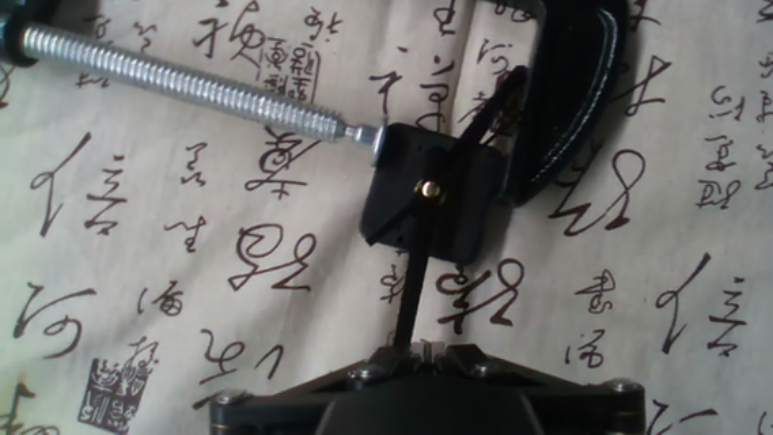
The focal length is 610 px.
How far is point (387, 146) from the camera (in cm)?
27.0
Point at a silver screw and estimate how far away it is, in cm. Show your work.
Pixel: (185, 83)
Endpoints: (22, 35), (381, 142)
Size in the image = √((381 - 22)² + (142 - 35)²) = 375 px
Actual size ≈ 15.8 cm
Depth = focal length · actual size / size in the image = 610 · 15.8 / 375 = 25.7 cm
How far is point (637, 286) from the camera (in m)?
0.28
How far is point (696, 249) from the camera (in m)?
0.28
